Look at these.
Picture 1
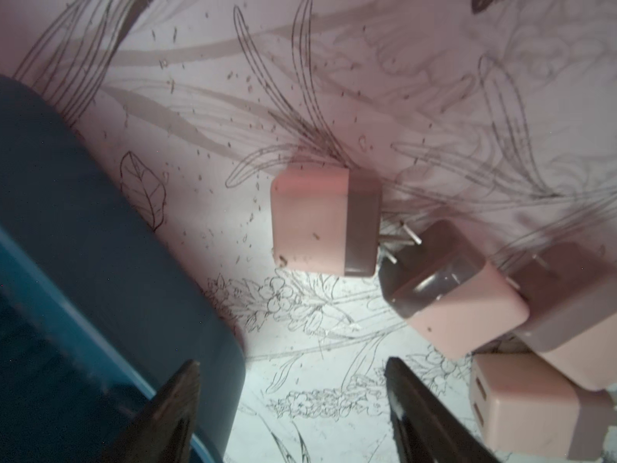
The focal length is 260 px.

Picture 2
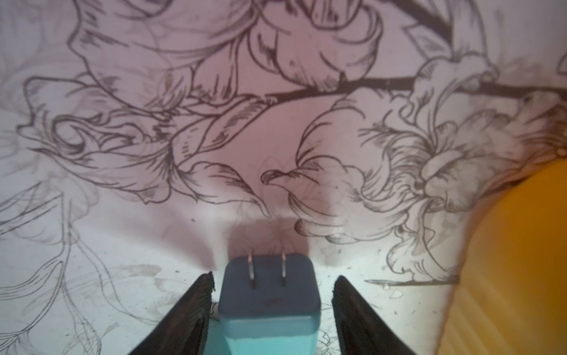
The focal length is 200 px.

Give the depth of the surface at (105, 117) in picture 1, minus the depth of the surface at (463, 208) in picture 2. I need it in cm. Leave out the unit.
4.1

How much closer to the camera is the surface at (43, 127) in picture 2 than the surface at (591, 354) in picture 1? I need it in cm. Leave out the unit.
4.5

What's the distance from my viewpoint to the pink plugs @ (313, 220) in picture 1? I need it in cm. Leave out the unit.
10.7

